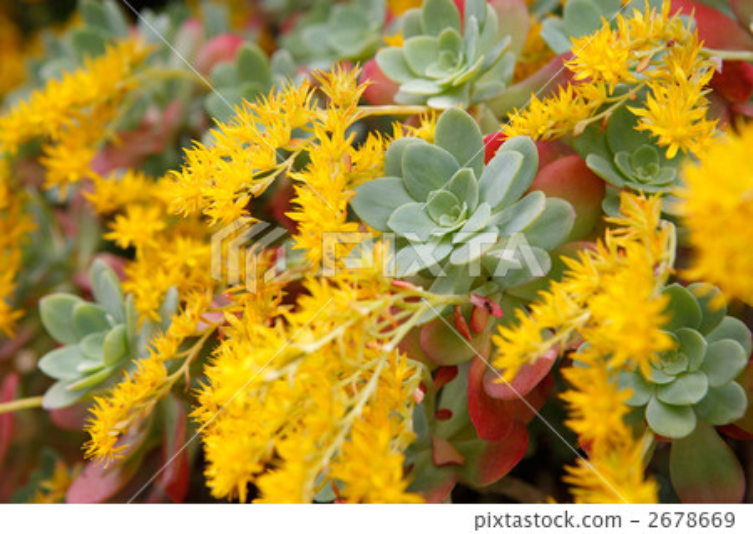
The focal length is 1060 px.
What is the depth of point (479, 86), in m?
0.256
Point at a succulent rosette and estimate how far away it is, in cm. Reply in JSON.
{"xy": [464, 208], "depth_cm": 22.8}
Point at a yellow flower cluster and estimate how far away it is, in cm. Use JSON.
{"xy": [608, 344], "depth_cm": 19.9}
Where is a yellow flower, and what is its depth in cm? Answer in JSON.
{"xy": [138, 226], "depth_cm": 27.2}
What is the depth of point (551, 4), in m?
0.283
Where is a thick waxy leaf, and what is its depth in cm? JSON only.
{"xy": [705, 469], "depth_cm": 22.4}
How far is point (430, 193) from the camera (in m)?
0.232
